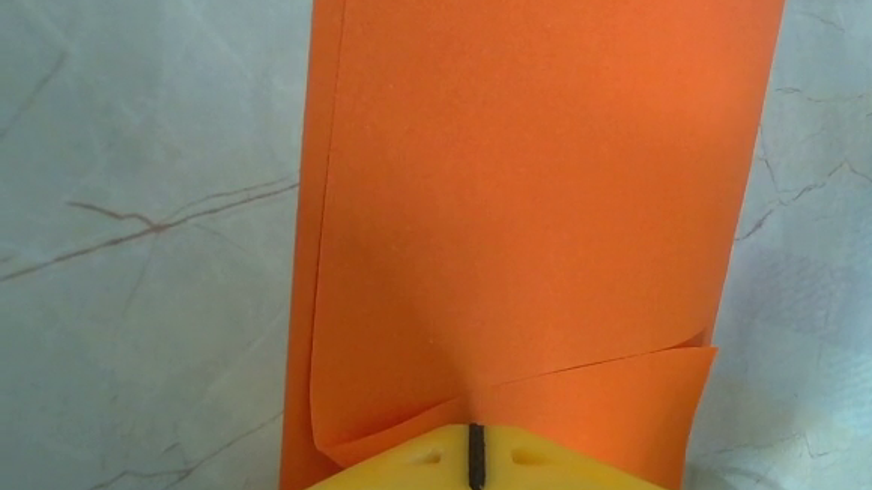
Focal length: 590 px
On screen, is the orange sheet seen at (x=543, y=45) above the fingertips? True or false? True
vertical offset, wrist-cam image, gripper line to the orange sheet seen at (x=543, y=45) 59 mm up
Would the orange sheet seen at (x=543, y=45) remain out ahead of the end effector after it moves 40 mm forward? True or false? False
